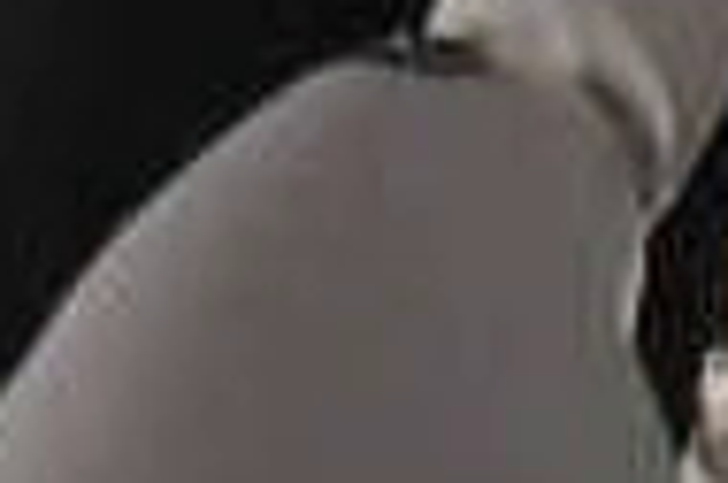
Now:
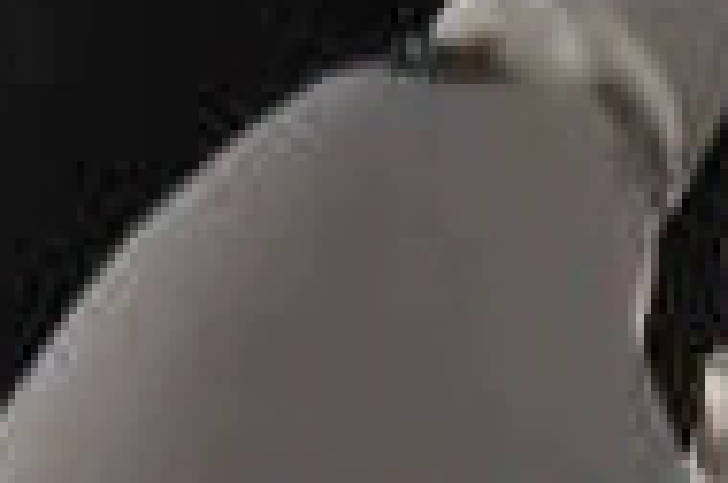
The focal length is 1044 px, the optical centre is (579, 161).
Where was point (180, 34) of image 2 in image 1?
[197, 43]
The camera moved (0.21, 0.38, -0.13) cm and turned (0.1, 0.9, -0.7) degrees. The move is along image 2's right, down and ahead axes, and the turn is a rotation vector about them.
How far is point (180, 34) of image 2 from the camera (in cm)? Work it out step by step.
Same point in image 1: (197, 43)
Lens distortion: too large to triangulate
Estimated depth ≈ 89.5 cm
